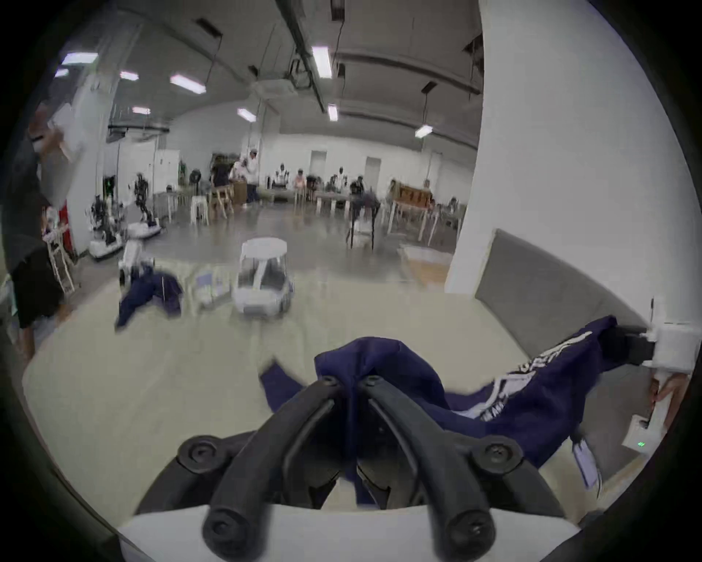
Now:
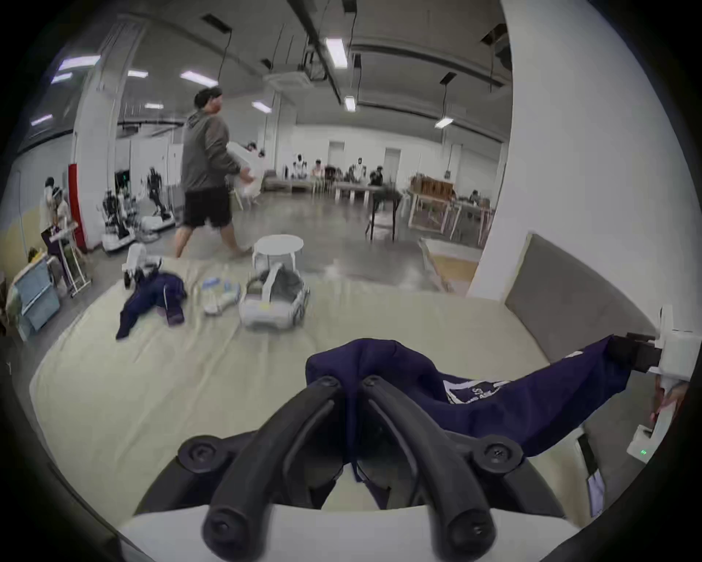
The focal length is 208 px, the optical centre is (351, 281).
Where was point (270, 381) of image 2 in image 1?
[262, 358]
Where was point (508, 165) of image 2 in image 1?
[478, 172]
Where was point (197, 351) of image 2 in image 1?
[195, 336]
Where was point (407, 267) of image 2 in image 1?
[385, 271]
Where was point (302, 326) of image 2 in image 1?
[289, 314]
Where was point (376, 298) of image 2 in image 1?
[355, 292]
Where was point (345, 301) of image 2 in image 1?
[327, 294]
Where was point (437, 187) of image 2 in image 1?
[415, 194]
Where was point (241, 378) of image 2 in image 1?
[236, 357]
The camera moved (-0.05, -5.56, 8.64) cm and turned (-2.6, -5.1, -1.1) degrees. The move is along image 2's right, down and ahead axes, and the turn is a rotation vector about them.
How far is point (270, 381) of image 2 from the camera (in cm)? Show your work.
In image 1: (262, 358)
Lens distortion: too large to triangulate
Estimated depth ≈ 40.9 cm
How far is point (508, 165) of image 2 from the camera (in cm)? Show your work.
In image 1: (478, 172)
Lens distortion: too large to triangulate
Estimated depth ≈ 91.3 cm
